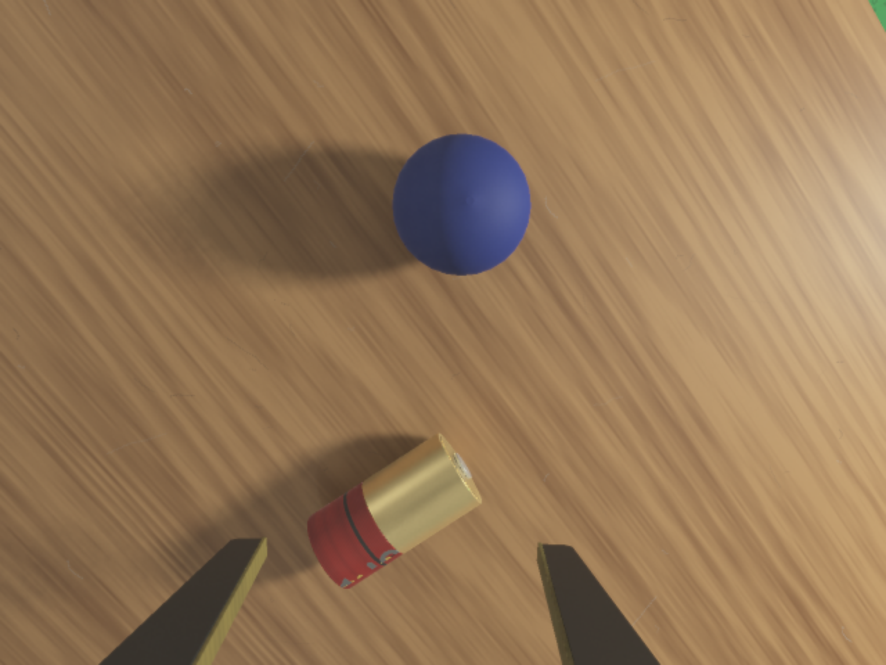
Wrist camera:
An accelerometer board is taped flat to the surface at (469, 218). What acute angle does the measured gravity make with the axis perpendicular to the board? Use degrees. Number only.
12
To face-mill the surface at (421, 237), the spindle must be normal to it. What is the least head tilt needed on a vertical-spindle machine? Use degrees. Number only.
51
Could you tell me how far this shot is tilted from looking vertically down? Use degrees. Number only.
9
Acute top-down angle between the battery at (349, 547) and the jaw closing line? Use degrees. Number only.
34
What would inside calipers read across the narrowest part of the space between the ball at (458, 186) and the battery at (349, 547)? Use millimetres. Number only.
51
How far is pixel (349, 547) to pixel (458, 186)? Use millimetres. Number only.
109
